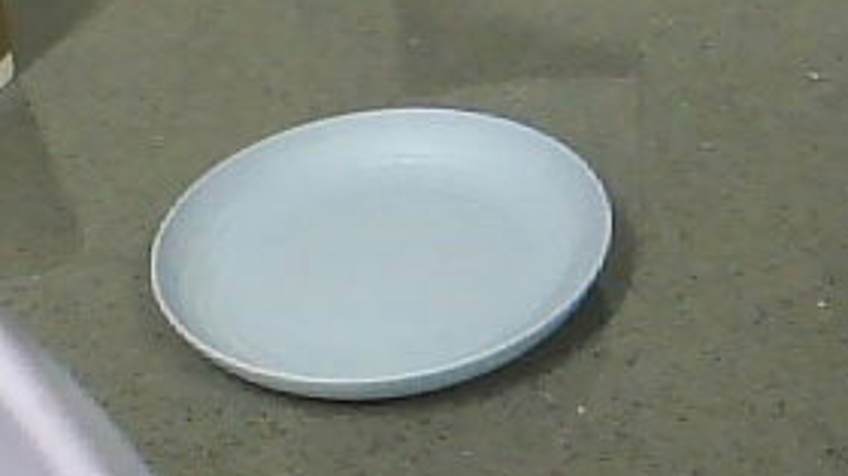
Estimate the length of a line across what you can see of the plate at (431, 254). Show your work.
Actual span ~ 22.0 cm
Endpoints: (152, 254), (604, 254)
Apparent span = 604 - 152 = 452 px
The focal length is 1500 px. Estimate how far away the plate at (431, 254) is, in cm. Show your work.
Depth = focal length * actual span / apparent span = 1500 * 22.0 / 452 = 73.0 cm
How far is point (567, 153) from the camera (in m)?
0.757
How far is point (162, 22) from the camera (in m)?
1.000
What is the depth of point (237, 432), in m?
0.684
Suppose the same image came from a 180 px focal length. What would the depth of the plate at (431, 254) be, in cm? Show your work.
Depth = focal length * actual span / apparent span = 180 * 22.0 / 452 = 8.8 cm
